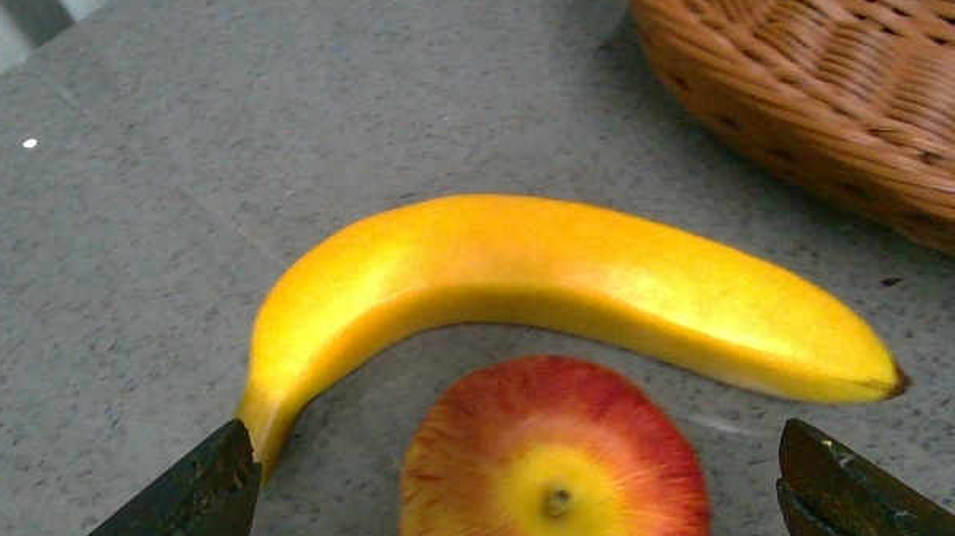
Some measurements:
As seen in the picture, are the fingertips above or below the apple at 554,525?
above
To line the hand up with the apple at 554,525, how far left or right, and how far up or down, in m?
right: 0.012, then down: 0.032
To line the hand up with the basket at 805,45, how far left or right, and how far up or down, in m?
right: 0.129, then up: 0.032
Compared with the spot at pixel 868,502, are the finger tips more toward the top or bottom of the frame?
top
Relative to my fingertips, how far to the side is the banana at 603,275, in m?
right: 0.036
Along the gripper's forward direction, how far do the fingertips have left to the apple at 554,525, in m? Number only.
0.008
